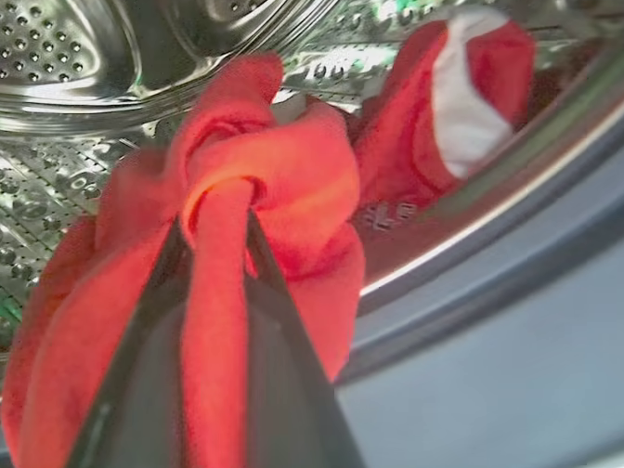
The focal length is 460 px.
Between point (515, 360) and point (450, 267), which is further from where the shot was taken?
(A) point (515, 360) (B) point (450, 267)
(B)
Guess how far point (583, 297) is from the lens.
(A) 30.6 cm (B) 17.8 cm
(B)
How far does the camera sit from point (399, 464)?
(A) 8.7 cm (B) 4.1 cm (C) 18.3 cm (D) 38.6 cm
(C)
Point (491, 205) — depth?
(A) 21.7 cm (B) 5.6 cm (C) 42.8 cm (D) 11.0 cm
(A)
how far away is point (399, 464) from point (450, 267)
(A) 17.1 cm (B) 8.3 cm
(B)
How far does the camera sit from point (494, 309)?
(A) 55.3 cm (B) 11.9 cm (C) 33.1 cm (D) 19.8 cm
(D)
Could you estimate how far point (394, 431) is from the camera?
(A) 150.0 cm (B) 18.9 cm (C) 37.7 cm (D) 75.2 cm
(B)
